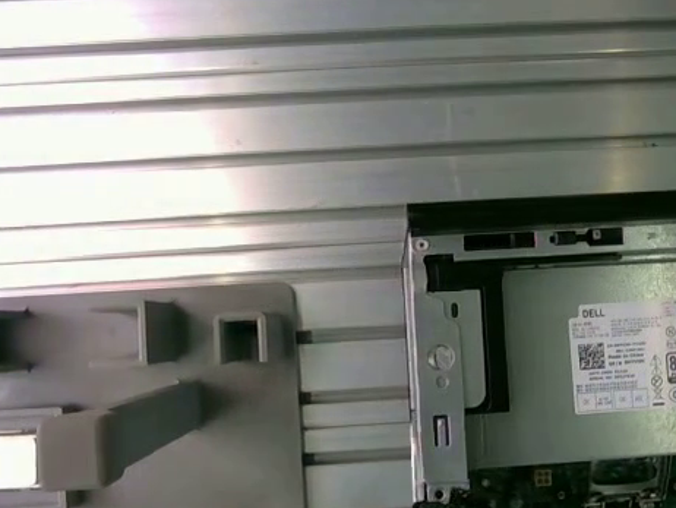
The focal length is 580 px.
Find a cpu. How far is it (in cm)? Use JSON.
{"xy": [10, 460], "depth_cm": 35.4}
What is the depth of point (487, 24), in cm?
39.2
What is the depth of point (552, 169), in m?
0.390
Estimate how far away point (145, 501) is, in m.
0.369
